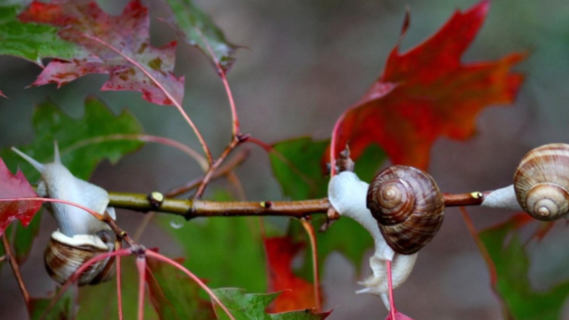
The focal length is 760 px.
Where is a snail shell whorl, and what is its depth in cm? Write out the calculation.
Pixel: (405, 207)
Edges: (393, 166), (418, 250)
Size in the image = √((418 − 393)² + (250 − 166)²) = 88 px
True size ≈ 3.4 cm
Depth = focal length × true size ÷ size in the image = 760 × 3.4 ÷ 88 = 29.4 cm
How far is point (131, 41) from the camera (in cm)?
31.1
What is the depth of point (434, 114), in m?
0.393
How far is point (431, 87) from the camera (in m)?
0.374
